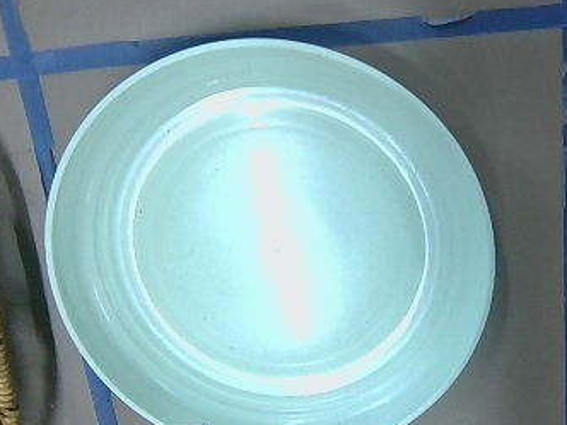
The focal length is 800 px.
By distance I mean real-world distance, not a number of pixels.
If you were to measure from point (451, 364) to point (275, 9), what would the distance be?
175 mm

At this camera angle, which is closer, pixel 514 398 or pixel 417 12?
pixel 417 12

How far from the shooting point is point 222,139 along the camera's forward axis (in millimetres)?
355

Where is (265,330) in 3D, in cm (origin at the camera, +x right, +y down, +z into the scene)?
(-0.8, 5.6, 38.2)

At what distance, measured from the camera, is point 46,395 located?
422 millimetres

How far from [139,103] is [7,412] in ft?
0.511

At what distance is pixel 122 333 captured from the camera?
385 mm

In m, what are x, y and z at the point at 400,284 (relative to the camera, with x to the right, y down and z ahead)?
(0.054, 0.033, 0.364)

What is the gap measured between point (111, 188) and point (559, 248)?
20.3cm

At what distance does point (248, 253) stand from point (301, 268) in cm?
2.5

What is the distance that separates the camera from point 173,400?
0.389m

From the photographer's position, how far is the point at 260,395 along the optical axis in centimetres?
38.9

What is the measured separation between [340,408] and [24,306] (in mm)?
161

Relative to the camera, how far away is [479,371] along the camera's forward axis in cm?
38.1

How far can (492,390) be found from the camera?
1.255 feet

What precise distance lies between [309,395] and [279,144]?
12.3cm

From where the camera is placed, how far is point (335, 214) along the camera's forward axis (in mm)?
360

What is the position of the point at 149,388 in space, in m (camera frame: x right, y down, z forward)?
(-0.063, 0.084, 0.387)

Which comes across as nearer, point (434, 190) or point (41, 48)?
point (434, 190)

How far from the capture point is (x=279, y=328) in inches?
14.99

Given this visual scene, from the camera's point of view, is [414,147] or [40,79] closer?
[414,147]
